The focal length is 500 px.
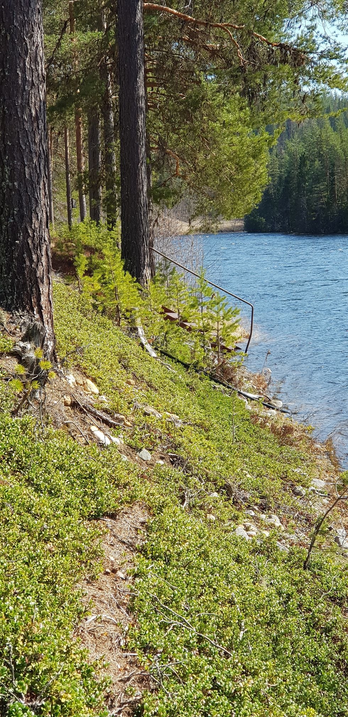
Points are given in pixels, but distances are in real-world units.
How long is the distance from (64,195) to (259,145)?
23.2 metres

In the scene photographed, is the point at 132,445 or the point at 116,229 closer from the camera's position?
the point at 132,445

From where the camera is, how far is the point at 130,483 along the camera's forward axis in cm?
389

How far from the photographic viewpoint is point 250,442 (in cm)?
668

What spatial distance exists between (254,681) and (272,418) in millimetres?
6076

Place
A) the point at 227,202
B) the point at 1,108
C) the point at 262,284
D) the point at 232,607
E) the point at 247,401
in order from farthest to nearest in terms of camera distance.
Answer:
the point at 262,284 > the point at 227,202 > the point at 247,401 > the point at 1,108 > the point at 232,607

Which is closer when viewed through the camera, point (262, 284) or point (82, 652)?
point (82, 652)

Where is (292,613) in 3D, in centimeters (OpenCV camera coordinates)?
(86, 186, 362)

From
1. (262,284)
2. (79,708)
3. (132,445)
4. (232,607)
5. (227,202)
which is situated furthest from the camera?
(262,284)

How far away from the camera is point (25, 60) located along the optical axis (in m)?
3.85

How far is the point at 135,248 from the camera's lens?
8.27 metres

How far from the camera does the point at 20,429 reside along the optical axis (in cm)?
352

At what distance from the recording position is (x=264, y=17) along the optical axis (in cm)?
939

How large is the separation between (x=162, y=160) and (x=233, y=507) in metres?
8.73

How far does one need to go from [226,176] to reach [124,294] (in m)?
5.70

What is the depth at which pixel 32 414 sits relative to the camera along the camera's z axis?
3795 millimetres

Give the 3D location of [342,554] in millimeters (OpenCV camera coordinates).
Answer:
(1718, 1996, 5055)

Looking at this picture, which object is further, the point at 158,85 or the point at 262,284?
the point at 262,284

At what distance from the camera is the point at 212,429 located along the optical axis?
20.1 feet

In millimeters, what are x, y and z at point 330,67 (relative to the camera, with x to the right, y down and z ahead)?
(2901, -5409, 9234)

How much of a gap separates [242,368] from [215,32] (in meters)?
6.86

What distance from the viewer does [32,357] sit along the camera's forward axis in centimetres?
397

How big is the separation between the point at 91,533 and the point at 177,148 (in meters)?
10.7
